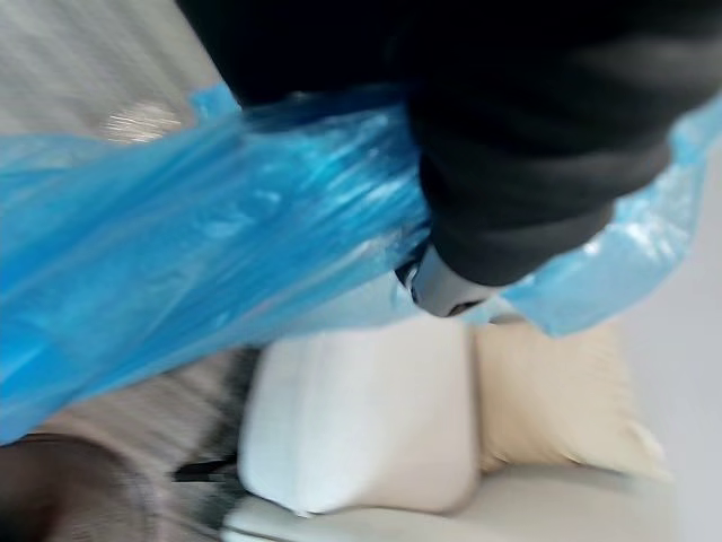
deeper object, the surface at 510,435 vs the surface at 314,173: The surface at 510,435.
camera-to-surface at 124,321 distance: 122 mm.
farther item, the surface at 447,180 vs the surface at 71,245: The surface at 71,245.
